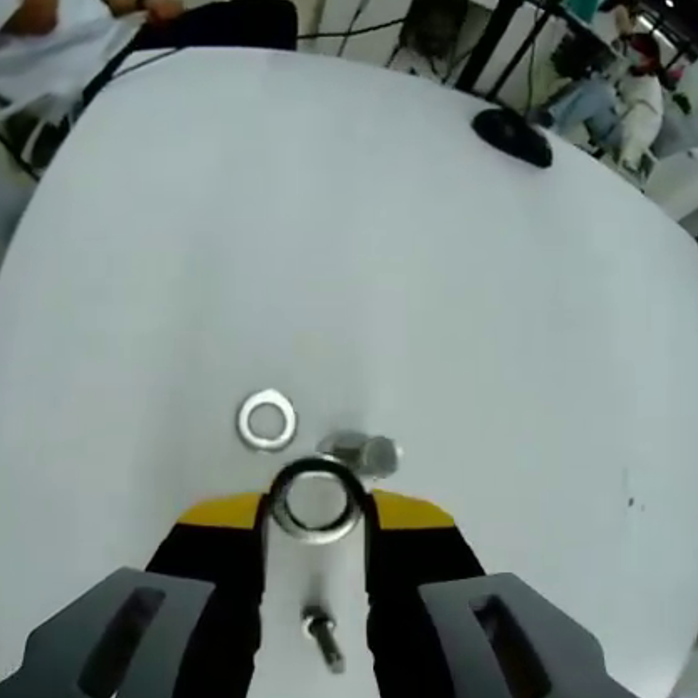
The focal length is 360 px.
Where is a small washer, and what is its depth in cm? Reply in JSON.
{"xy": [268, 397], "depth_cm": 20.3}
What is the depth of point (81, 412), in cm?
18.5
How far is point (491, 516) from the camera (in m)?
0.200
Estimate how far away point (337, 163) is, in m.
0.265
